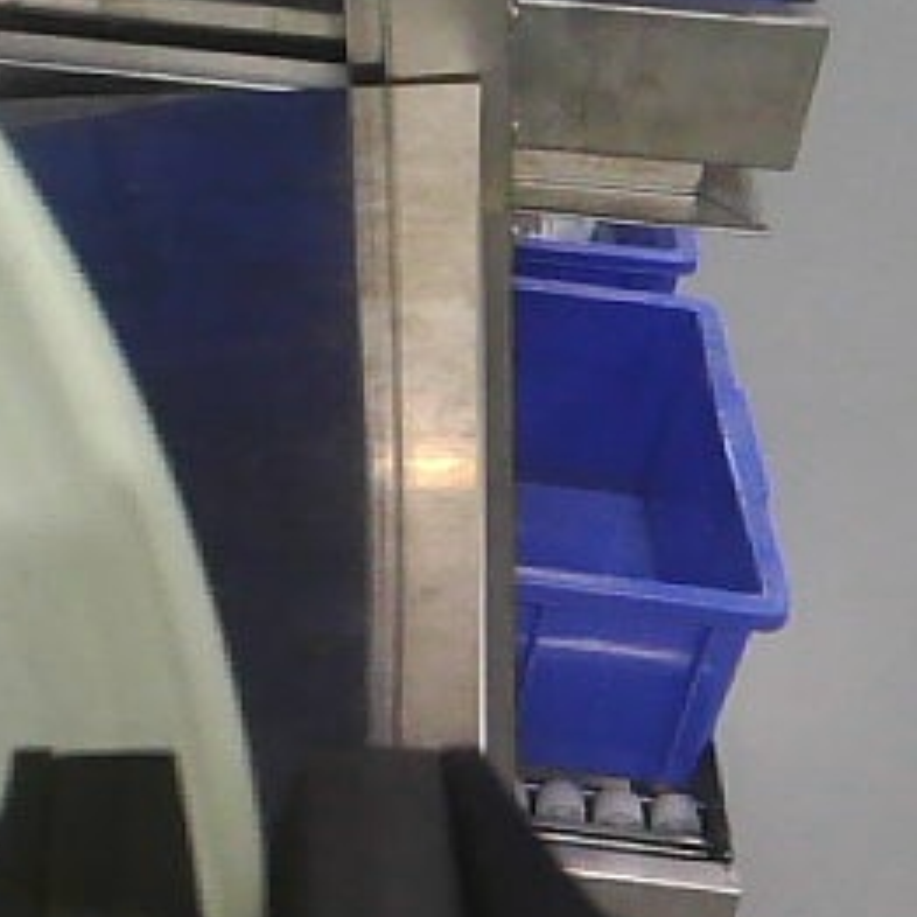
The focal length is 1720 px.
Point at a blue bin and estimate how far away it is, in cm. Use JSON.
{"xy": [621, 659], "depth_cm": 110.9}
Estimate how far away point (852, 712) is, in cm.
141.5
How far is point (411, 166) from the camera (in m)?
0.623
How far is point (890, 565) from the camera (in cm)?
154.3
